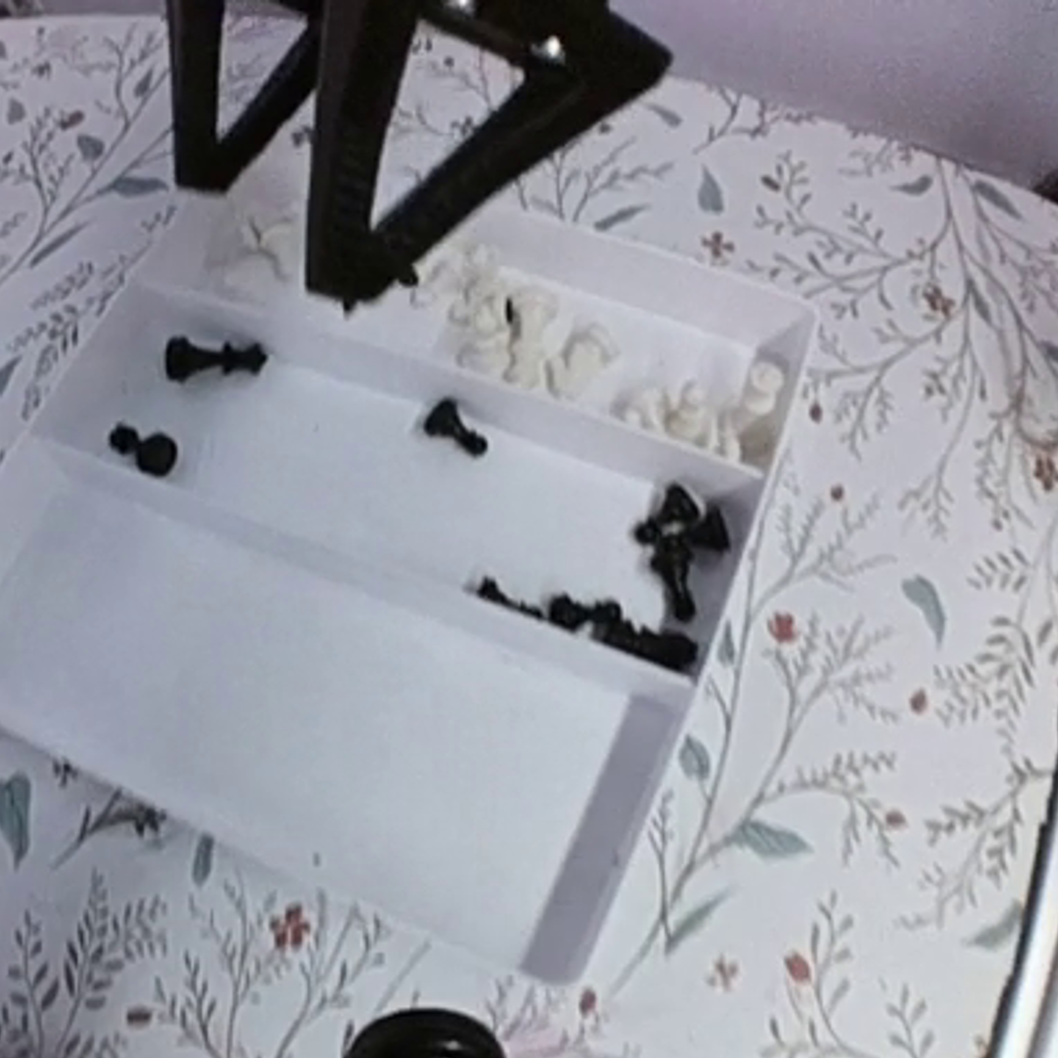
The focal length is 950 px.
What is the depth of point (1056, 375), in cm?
34.1
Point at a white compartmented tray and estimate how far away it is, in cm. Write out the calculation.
Position in the image: (250, 638)
Edge pixels: (224, 843), (449, 364)
Size in the image = √((449 − 224)² + (843 − 364)²) = 529 px
Physical size ≈ 18.8 cm
Depth = focal length × physical size / size in the image = 950 × 18.8 / 529 = 33.8 cm
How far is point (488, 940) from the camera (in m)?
0.293
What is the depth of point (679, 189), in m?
0.389
